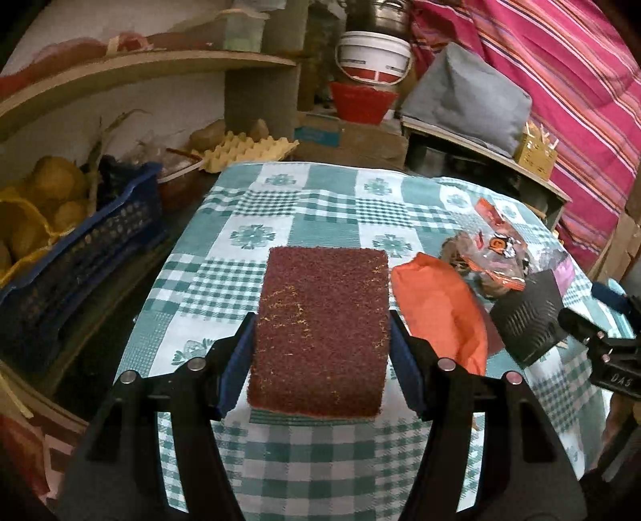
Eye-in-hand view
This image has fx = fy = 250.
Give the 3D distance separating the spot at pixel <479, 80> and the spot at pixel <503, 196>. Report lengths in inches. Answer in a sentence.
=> My estimate is 20.6 inches.
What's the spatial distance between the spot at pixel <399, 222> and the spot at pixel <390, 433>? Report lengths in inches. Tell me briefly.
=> Close to 10.2 inches.
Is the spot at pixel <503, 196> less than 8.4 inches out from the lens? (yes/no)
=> no
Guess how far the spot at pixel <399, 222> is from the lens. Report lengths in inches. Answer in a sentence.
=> Its depth is about 12.6 inches.
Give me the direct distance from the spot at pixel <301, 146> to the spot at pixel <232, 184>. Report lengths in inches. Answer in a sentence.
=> I get 18.3 inches.
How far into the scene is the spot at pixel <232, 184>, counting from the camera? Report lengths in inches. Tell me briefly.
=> Close to 13.9 inches.
